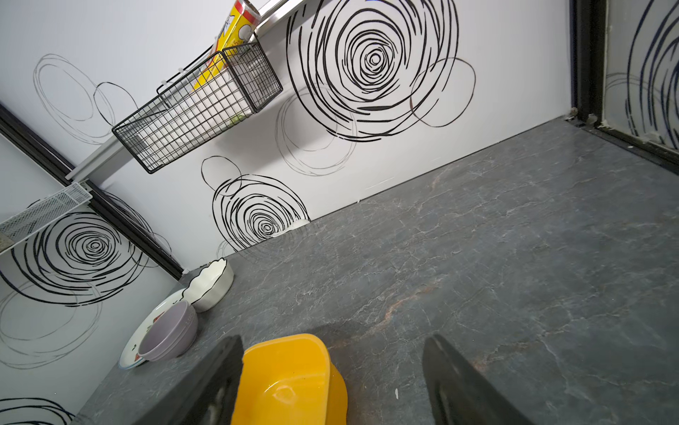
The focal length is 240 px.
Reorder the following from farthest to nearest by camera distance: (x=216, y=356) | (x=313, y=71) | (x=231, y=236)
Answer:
(x=231, y=236) → (x=313, y=71) → (x=216, y=356)

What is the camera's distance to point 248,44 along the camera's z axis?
1.345ft

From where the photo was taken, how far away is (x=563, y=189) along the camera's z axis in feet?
1.053

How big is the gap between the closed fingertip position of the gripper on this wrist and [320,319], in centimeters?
30.1

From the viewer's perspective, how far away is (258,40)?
0.445 metres

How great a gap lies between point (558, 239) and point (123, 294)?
3.467 ft

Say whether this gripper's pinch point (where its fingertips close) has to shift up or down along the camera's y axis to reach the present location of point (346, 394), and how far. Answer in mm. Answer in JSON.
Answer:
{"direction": "down", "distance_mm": 137}

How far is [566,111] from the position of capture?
45.0cm

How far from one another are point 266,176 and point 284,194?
6.4 centimetres

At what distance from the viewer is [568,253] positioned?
0.262 m

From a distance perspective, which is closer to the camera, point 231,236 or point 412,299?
point 412,299

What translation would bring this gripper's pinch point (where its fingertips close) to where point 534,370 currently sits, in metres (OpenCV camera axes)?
(0.178, 0.080, 0.114)

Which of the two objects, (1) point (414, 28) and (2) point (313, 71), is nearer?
(1) point (414, 28)

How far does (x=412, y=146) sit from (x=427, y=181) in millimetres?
89

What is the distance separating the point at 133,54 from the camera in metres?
0.522

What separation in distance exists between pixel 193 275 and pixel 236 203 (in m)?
0.308

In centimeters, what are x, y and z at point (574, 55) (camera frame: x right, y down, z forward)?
(40.9, -24.6, 40.1)

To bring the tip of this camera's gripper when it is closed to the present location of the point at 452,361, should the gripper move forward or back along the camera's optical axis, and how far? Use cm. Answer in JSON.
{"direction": "back", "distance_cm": 1.9}

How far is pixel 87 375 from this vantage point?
62.6 centimetres

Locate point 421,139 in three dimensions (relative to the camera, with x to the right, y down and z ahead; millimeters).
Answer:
(195, -149, 523)

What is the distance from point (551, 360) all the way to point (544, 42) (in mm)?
472

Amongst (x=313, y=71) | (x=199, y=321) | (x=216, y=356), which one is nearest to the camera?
(x=216, y=356)

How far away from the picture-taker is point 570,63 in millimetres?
414

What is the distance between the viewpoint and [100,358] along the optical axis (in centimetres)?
65.6

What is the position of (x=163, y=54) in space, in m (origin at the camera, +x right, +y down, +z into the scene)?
(-0.364, -0.315, 0.511)

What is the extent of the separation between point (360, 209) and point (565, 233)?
349mm

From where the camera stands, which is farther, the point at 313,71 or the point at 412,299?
the point at 313,71
